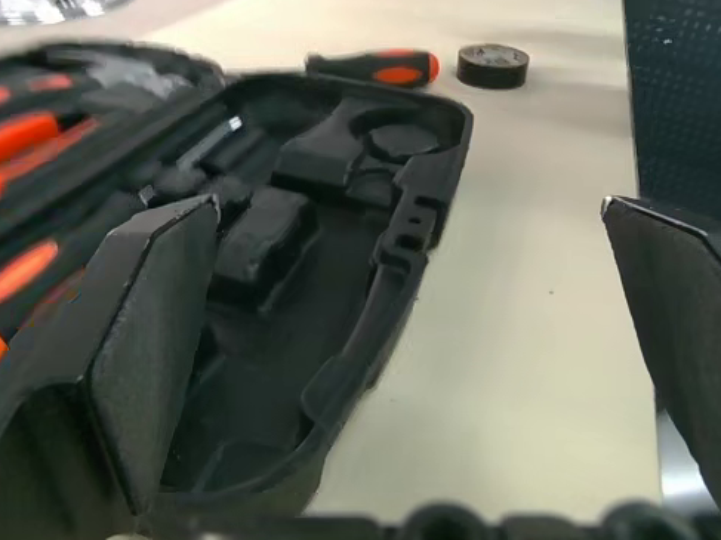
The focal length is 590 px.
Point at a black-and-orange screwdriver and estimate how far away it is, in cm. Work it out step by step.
Position in the image: (393, 67)
Endpoints: (305, 68), (438, 68)
Span in pixels = 438 - 305 = 133 px
Actual span ≈ 9.2 cm
Depth = focal length × actual span / span in pixels = 590 × 9.2 / 133 = 40.8 cm
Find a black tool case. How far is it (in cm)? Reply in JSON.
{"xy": [233, 321], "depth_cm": 19.7}
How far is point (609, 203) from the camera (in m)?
0.104
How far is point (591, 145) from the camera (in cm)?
33.9
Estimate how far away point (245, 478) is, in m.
0.140
